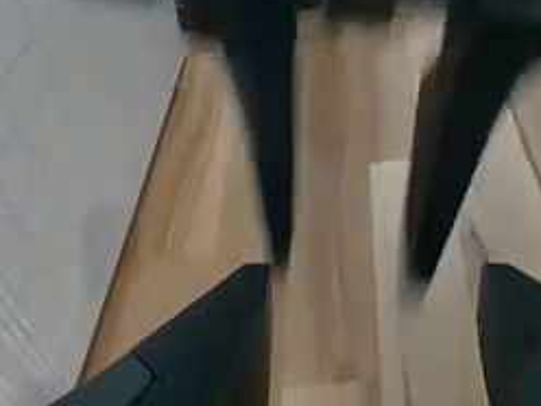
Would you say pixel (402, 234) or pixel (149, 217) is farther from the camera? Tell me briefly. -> My answer is pixel (149, 217).
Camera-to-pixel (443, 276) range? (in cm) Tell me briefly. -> Looks like 33.8 cm.
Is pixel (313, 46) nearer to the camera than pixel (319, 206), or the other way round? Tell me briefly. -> It's pixel (319, 206).
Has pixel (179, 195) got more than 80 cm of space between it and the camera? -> no
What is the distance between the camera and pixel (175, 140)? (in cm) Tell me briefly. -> 47.6 cm or so.
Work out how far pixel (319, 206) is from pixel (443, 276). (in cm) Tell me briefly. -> Best guess: 8.7 cm.
